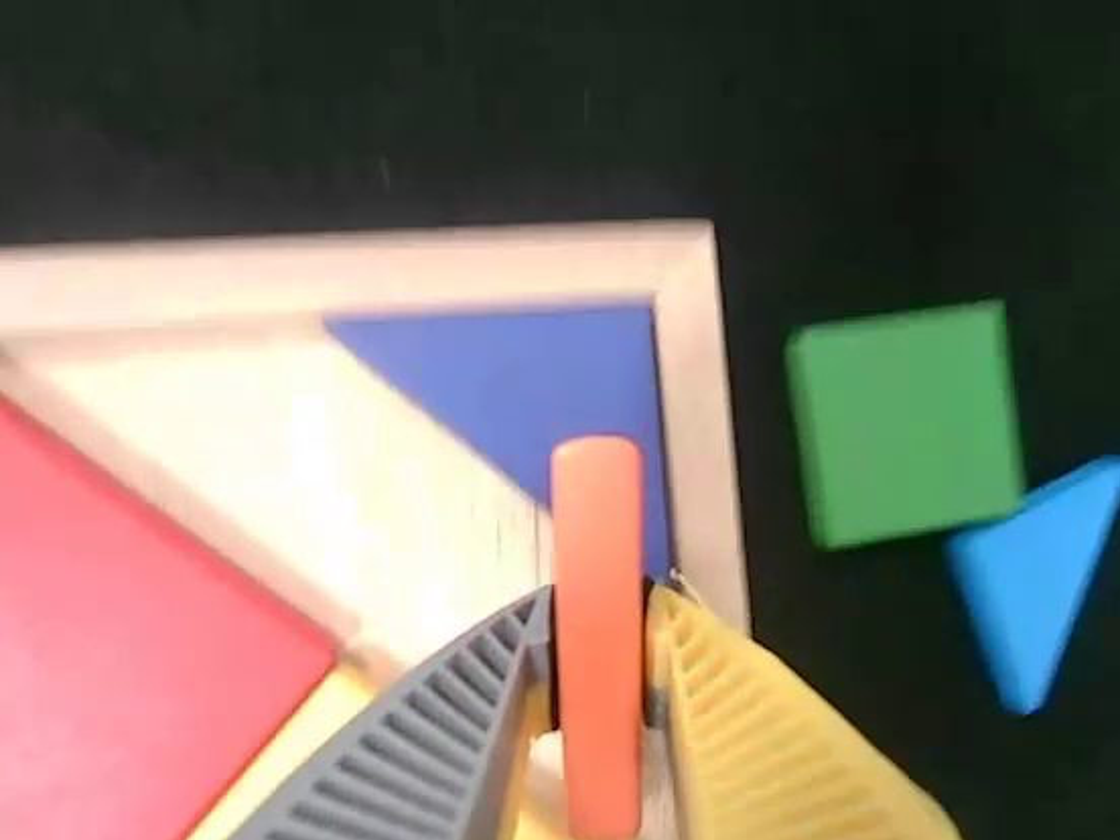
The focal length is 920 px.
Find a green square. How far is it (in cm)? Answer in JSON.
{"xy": [907, 421], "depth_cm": 15.0}
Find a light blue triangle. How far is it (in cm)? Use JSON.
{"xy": [1039, 571], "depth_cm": 16.0}
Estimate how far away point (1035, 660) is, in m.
0.16
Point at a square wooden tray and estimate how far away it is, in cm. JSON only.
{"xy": [694, 406], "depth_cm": 14.9}
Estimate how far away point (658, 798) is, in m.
0.15
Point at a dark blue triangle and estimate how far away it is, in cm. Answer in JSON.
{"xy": [518, 374], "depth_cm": 14.4}
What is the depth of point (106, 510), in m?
0.13
